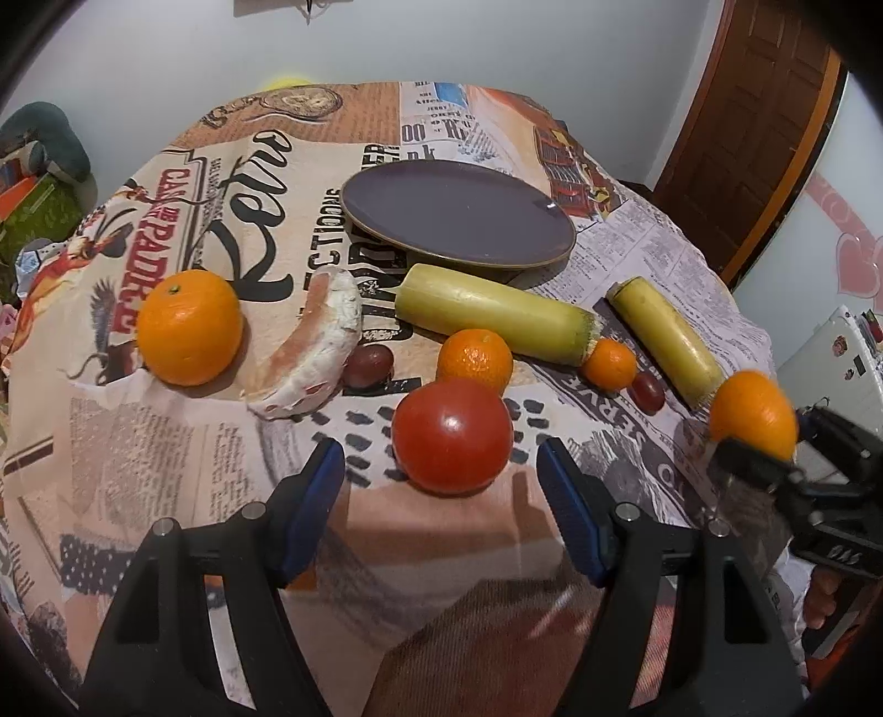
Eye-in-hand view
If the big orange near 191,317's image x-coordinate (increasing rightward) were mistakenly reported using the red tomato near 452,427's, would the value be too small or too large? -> too large
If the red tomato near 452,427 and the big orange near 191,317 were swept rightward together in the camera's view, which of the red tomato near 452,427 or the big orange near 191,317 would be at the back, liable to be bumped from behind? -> the big orange
